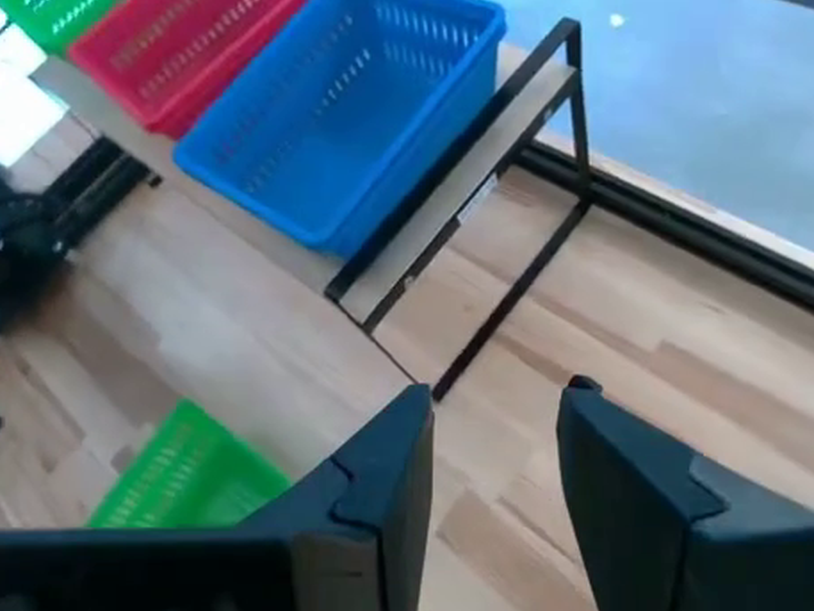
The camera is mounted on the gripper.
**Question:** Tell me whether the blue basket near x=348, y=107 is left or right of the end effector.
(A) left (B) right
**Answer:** A

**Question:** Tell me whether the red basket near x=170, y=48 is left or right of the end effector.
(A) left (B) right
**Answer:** A

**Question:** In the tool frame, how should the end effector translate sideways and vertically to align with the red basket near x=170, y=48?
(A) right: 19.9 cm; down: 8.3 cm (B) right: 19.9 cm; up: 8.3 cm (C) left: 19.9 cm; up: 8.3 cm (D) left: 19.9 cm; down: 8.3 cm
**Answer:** C

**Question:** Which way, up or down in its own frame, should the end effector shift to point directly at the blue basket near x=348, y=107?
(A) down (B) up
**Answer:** B

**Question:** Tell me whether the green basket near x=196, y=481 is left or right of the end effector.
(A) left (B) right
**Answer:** A

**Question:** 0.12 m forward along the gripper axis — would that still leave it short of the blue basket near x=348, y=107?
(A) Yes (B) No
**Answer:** A

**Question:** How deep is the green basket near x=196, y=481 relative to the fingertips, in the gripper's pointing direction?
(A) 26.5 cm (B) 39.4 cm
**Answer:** A

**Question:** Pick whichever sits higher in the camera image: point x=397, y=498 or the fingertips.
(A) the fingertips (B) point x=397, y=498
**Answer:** A

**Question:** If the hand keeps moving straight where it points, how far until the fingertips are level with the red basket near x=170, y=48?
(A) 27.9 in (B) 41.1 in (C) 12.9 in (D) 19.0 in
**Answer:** C

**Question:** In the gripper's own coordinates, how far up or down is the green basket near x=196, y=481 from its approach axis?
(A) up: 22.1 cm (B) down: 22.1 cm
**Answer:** B

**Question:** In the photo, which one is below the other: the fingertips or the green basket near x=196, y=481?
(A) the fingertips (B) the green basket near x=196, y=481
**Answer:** B

